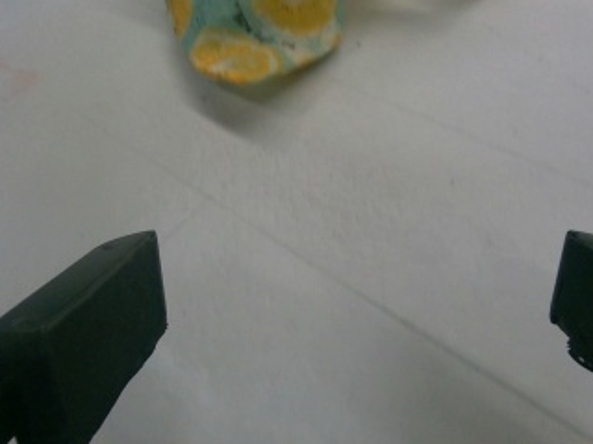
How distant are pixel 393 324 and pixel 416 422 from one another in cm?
3.1

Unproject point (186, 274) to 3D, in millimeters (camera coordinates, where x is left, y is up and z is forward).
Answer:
(42, -21, 158)

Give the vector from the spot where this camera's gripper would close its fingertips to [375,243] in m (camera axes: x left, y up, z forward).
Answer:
(-0.016, 0.000, 0.045)

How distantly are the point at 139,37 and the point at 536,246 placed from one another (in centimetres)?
24.6

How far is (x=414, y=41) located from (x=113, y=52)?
17.6 centimetres

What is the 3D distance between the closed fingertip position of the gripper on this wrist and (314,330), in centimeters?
4.2

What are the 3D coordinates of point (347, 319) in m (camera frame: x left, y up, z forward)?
(-0.018, -0.034, 0.141)

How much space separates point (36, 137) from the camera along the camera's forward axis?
0.696 feet

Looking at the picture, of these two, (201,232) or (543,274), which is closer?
(543,274)

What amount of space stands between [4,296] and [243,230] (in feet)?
0.32

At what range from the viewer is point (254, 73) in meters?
0.19

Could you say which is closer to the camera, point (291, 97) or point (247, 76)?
point (247, 76)

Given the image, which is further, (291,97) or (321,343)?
(291,97)

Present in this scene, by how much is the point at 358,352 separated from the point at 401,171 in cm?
8.1

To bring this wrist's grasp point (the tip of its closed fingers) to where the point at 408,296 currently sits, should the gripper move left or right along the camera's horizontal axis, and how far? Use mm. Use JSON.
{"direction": "right", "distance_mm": 25}

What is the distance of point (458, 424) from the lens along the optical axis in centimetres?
11.9

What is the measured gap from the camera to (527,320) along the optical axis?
5.23 inches

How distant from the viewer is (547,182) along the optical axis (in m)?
0.16

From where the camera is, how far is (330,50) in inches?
8.72

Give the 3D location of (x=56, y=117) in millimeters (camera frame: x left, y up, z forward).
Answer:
(127, 56, 220)

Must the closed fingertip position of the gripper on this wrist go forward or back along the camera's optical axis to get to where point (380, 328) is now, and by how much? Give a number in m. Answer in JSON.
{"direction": "forward", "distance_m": 0.026}

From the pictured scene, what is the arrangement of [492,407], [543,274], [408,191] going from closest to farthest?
[492,407] < [543,274] < [408,191]

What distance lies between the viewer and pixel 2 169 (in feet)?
0.66

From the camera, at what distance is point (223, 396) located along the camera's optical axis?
132mm

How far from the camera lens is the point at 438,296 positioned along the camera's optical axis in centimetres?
14.2

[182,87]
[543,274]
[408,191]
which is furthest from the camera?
[182,87]

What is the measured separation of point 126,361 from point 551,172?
0.17 metres
